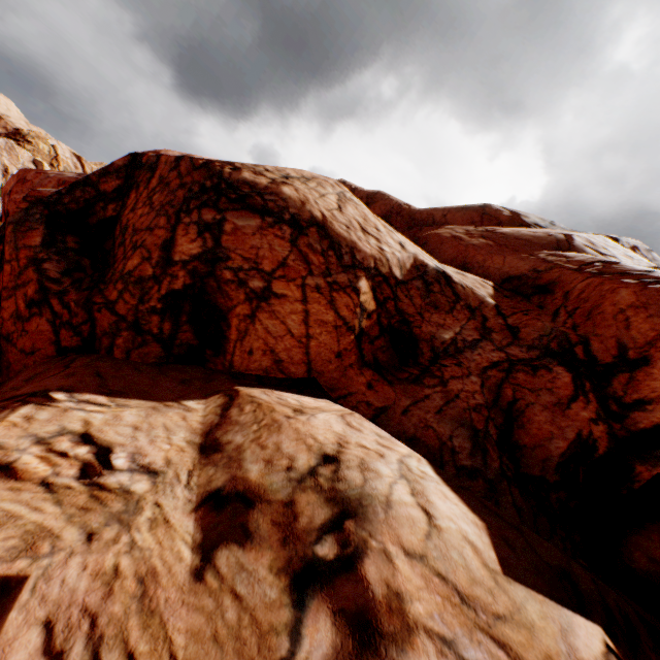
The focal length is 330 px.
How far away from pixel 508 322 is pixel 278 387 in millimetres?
7479

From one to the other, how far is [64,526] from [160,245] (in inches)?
247

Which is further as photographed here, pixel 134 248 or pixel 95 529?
pixel 134 248

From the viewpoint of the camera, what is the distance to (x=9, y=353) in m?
8.54

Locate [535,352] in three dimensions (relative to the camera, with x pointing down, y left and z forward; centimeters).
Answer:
(66, -612, 982)

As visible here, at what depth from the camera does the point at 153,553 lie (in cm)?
367

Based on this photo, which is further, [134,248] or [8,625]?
[134,248]

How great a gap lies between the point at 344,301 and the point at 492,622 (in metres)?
6.33

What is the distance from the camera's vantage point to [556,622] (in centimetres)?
402

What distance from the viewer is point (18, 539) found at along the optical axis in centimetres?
340

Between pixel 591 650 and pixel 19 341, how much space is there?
1245 centimetres

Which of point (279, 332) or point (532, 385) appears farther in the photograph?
point (532, 385)

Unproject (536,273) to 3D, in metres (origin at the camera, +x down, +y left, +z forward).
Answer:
(-2.08, -7.64, 12.20)

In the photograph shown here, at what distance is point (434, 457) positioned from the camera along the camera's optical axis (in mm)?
8047

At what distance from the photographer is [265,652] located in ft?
10.1

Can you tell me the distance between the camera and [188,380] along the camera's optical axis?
24.2 ft

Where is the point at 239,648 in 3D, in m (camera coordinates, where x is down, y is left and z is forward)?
(2.98, 0.84, 3.09)

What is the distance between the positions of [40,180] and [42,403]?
1258 centimetres

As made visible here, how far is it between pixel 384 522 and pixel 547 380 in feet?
25.2

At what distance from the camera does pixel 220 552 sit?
12.5 feet

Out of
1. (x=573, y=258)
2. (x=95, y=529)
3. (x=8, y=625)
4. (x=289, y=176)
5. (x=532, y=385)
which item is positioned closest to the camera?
(x=8, y=625)

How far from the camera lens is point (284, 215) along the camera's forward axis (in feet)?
28.4

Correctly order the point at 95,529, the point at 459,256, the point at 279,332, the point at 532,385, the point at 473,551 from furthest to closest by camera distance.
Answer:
the point at 459,256 > the point at 532,385 > the point at 279,332 > the point at 473,551 > the point at 95,529
